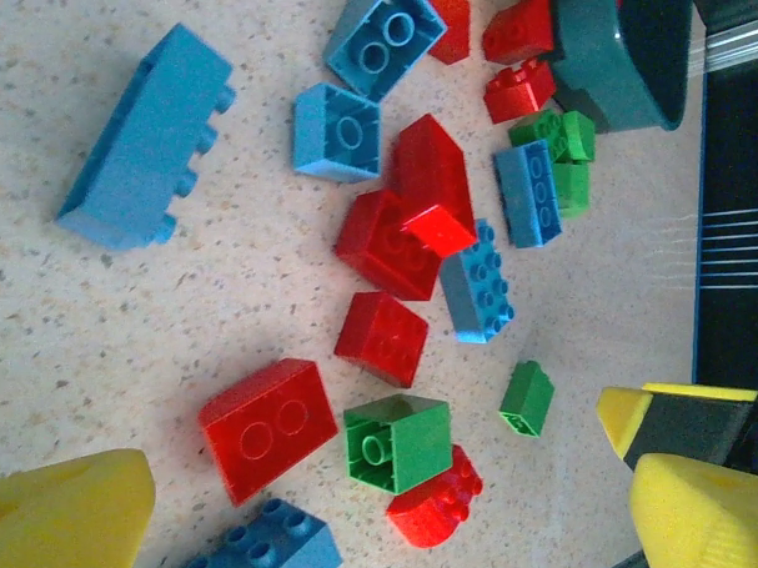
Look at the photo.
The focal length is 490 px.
The correct sideways move for the gripper to avoid the red rounded brick seen at (x=436, y=503) is to the left.
Side of the gripper the red two-stud brick seen at (x=269, y=428) is on (as seen in the image): left
The horizontal direction the red two-stud brick seen at (x=269, y=428) must move in the image to reach the green brick seen at (x=398, y=442) is right.
